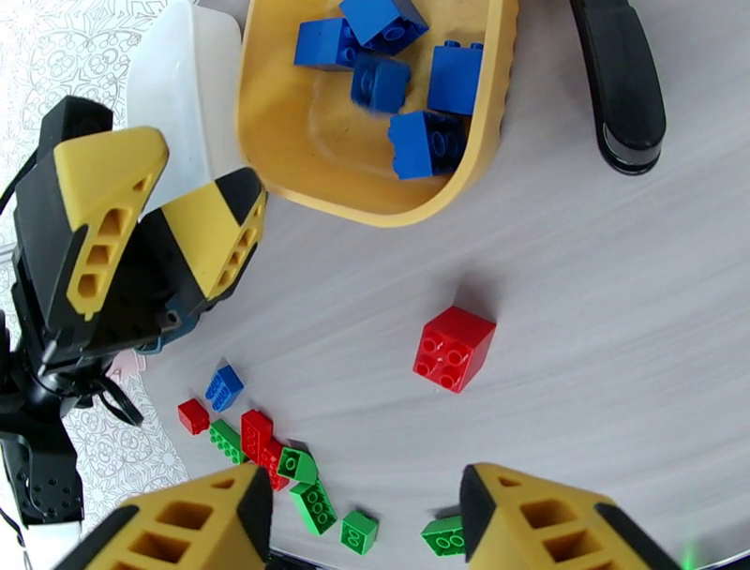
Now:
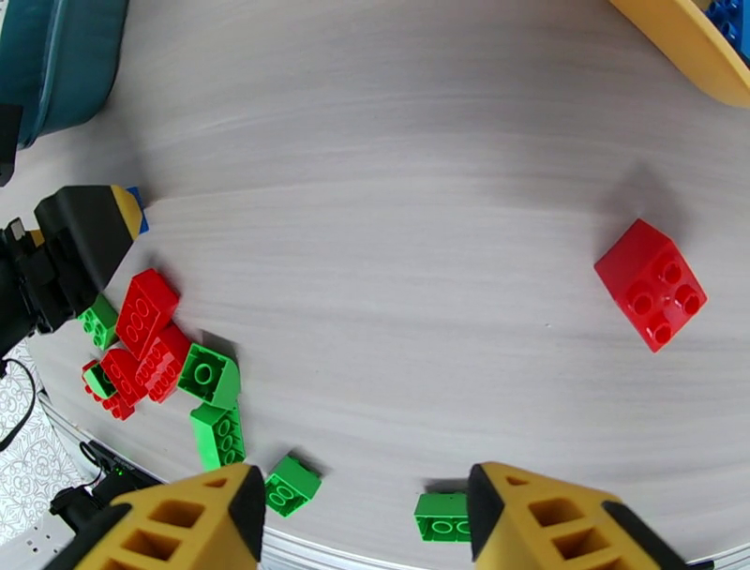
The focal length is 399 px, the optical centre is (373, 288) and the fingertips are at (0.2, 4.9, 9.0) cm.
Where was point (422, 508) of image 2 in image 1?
[429, 528]
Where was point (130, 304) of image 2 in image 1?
[245, 432]
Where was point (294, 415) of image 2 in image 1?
[351, 481]
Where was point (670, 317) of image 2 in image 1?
[446, 370]
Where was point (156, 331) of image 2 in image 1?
[262, 444]
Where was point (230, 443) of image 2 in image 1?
[320, 508]
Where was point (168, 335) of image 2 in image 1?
[271, 446]
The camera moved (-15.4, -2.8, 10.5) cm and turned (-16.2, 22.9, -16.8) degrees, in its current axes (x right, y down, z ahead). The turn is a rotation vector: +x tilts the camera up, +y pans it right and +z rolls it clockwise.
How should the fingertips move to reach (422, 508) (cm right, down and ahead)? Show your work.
Match in image 1: (429, 528)
Lens distortion: small
Without the rotation = (429, 528) rotated by (16.2, -22.9, 16.8) degrees = (218, 385)
Disparity in x = 218 - 422 = -204 px
Pixels from centre = 218 - 373 = -155 px
Depth = (focal length * move right - pixels from centre * move ahead) / disparity = (399 * (-15.4) - (-155) * 10.5) / (-204) = (-6144.6 - (-1627.5)) / (-204) = -4517.1 / (-204) = 22.1 cm
Right of the camera: about 3.1 cm
Down from the camera: about 13.9 cm
From the fingertips = (right, down, depth) - fingertips = (3.1, 13.9, 22.1) - (0.2, 4.9, 9.0) = (2.9, 9.0, 13.1) cm
Would the fingertips close on that exact spot? no
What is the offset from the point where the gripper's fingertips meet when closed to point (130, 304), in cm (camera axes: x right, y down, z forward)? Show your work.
Match in image 1: (245, 432)
Lens distortion: too large to triangulate
Depth: about 22.9 cm
Right of the camera: about -16.4 cm
Down from the camera: about 1.0 cm
From the fingertips = (right, down, depth) - fingertips = (-16.4, 1.0, 22.9) - (0.2, 4.9, 9.0) = (-16.6, -3.9, 13.9) cm
Would the fingertips close on that exact spot? no
